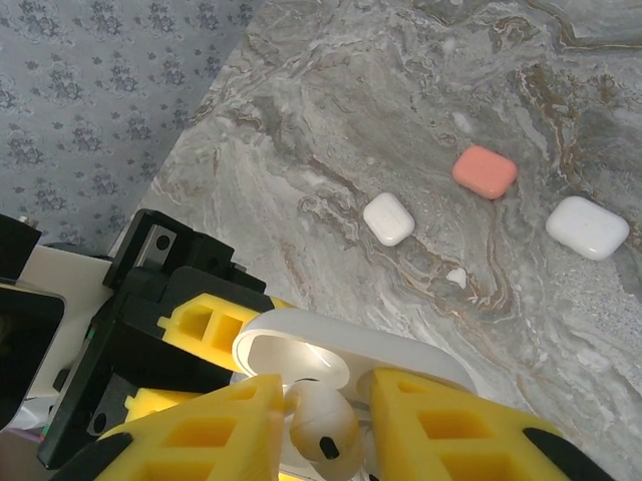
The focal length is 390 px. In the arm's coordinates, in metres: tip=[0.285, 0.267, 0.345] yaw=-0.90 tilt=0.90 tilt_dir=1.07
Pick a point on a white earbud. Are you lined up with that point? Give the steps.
White earbud: pixel (322, 425)
Where the gripper would land if it went straight down: (327, 388)
Offset right in the image ≈ 0.002 m
Offset up in the image ≈ -0.008 m
Image right, in the arm's axes = (cos(yaw), sin(yaw)) = (cos(-0.90), sin(-0.90)) = (0.622, -0.783)
Image up, in the arm's axes = (-sin(yaw), cos(yaw)) = (0.783, 0.622)
Move = offset right · image right + offset up · image up = 0.002 · (0.622, -0.783) + (-0.008) · (0.783, 0.622) = (-0.005, -0.007) m
New position = tip + move = (0.285, 0.267) + (-0.005, -0.007) = (0.280, 0.260) m
Length of the move = √((-0.005)² + (-0.007)²) = 0.009 m
Lined up (within 0.02 m)? 0.009 < 0.02, so yes
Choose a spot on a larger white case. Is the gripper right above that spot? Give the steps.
Larger white case: pixel (586, 226)
Where the gripper would land if it went straight down: (327, 388)
Offset right in the image ≈ 0.110 m
Offset up in the image ≈ 0.130 m
Image right, in the arm's axes = (cos(yaw), sin(yaw)) = (cos(-0.90), sin(-0.90)) = (0.622, -0.783)
Image up, in the arm's axes = (-sin(yaw), cos(yaw)) = (0.783, 0.622)
Move = offset right · image right + offset up · image up = 0.110 · (0.622, -0.783) + 0.130 · (0.783, 0.622) = (0.170, -0.005) m
New position = tip + move = (0.285, 0.267) + (0.170, -0.005) = (0.455, 0.262) m
Length of the move = √(0.170² + (-0.005)²) = 0.170 m
Lined up (within 0.02 m)? 0.170 ≥ 0.02, so no
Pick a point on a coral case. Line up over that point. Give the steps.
Coral case: pixel (485, 170)
Where the gripper would land if it went straight down: (327, 388)
Offset right in the image ≈ 0.035 m
Offset up in the image ≈ 0.205 m
Image right, in the arm's axes = (cos(yaw), sin(yaw)) = (cos(-0.90), sin(-0.90)) = (0.622, -0.783)
Image up, in the arm's axes = (-sin(yaw), cos(yaw)) = (0.783, 0.622)
Move = offset right · image right + offset up · image up = 0.035 · (0.622, -0.783) + 0.205 · (0.783, 0.622) = (0.182, 0.100) m
New position = tip + move = (0.285, 0.267) + (0.182, 0.100) = (0.467, 0.367) m
Length of the move = √(0.182² + 0.100²) = 0.208 m
Lined up before the move (within 0.02 m)? 0.208 ≥ 0.02, so no
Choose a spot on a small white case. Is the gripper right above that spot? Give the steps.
Small white case: pixel (387, 218)
Where the gripper would land if it went straight down: (327, 388)
Offset right in the image ≈ -0.071 m, after correcting for the viewing angle (in raw pixels, the point is right of the landing spot)
Offset up in the image ≈ 0.173 m
Image right, in the arm's axes = (cos(yaw), sin(yaw)) = (cos(-0.90), sin(-0.90)) = (0.622, -0.783)
Image up, in the arm's axes = (-sin(yaw), cos(yaw)) = (0.783, 0.622)
Move = offset right · image right + offset up · image up = -0.071 · (0.622, -0.783) + 0.173 · (0.783, 0.622) = (0.091, 0.163) m
New position = tip + move = (0.285, 0.267) + (0.091, 0.163) = (0.376, 0.430) m
Length of the move = √(0.091² + 0.163²) = 0.187 m
Lined up (within 0.02 m)? 0.187 ≥ 0.02, so no
